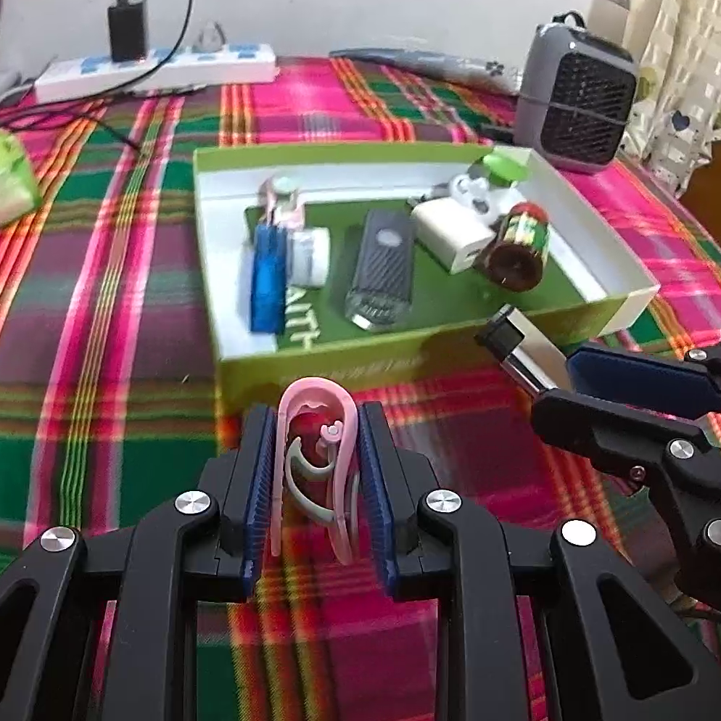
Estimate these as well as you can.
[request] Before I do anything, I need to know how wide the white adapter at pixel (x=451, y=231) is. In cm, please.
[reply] 4.3cm
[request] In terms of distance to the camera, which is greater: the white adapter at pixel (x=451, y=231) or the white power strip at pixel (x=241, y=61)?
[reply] The white power strip
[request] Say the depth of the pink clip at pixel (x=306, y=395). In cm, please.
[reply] 11.9cm
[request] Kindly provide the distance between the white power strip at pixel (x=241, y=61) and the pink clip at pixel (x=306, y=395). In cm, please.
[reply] 38.8cm
